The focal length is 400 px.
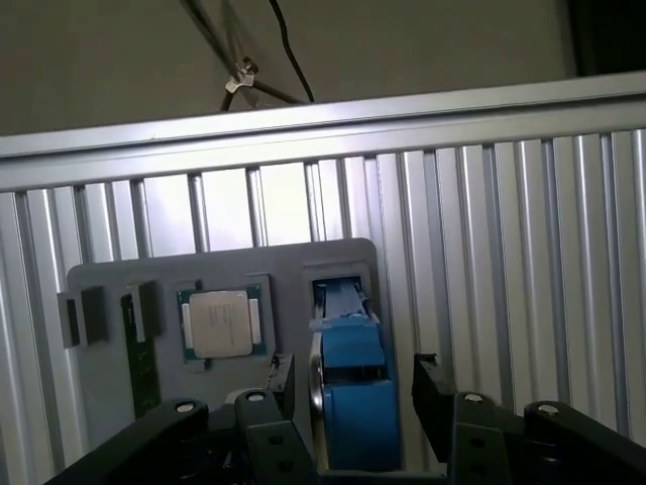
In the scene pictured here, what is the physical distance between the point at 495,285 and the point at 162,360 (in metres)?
0.231

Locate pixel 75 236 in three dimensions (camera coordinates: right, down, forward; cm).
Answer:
(-17.0, -0.5, 26.6)

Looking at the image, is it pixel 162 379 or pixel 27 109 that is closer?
pixel 162 379

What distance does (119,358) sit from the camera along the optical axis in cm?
26.2

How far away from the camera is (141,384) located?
246mm

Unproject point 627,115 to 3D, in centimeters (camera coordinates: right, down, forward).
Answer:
(20.5, -8.7, 26.5)

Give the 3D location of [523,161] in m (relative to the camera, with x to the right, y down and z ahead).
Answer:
(0.134, -0.056, 0.265)

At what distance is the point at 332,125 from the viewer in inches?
10.41

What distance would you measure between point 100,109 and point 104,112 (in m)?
0.013

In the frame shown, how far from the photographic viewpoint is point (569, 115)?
26.5 centimetres

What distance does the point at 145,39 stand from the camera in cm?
102.7

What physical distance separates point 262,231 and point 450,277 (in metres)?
0.131

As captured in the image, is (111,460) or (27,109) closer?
(111,460)

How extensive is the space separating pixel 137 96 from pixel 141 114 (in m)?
0.048

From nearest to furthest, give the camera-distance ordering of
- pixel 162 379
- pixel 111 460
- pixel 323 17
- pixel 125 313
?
pixel 111 460, pixel 125 313, pixel 162 379, pixel 323 17

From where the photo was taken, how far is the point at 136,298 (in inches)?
9.40

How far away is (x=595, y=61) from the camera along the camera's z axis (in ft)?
3.146

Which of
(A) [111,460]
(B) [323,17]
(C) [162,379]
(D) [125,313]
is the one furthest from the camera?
(B) [323,17]

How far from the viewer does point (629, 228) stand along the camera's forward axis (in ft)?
0.878

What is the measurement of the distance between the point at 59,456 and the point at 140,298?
0.141m

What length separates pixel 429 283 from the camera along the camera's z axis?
0.882 ft

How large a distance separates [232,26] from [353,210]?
0.951m
